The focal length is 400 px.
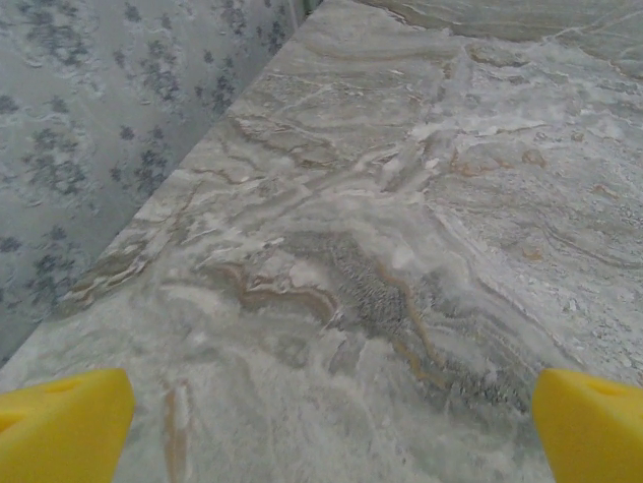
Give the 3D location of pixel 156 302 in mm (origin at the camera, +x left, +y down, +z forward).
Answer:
(93, 34, 225)

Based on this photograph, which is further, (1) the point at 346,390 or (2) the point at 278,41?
(2) the point at 278,41

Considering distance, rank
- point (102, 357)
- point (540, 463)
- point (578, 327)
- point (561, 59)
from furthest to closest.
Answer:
point (561, 59) > point (102, 357) > point (578, 327) > point (540, 463)

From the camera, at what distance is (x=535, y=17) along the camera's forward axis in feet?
1.128

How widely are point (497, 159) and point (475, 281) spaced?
93mm

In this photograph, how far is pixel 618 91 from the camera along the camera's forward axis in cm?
26.9

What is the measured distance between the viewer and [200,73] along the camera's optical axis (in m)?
0.371

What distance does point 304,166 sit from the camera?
0.900 feet

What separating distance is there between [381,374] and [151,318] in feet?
0.419

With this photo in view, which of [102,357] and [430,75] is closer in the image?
[102,357]

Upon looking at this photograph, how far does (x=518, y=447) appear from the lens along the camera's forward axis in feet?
0.504

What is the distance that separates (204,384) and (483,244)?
159 mm

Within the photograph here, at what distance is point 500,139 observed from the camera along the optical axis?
0.259 meters

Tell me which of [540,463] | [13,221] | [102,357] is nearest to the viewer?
[540,463]

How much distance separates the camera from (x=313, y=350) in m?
0.192

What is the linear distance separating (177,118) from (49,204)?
0.133 m

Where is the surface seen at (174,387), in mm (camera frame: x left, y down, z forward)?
(71, 71, 193)

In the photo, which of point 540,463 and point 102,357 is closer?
point 540,463

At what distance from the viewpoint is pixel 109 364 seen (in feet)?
0.675

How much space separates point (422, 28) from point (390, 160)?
7.05 inches

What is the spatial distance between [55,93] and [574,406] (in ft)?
1.043

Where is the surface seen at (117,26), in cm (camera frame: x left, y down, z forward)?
(14.8, -15.5, 28.7)

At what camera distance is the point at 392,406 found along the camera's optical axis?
0.561 feet
